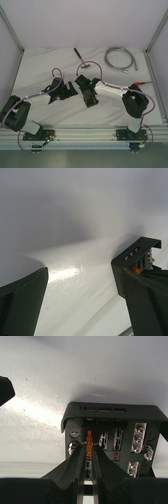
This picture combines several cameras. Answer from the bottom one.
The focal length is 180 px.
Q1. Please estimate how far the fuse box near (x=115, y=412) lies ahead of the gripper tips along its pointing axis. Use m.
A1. 0.023

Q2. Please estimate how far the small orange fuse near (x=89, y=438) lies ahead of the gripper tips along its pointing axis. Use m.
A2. 0.007

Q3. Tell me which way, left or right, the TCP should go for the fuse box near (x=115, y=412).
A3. right

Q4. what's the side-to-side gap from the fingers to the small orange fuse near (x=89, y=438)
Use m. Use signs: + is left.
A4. -0.004

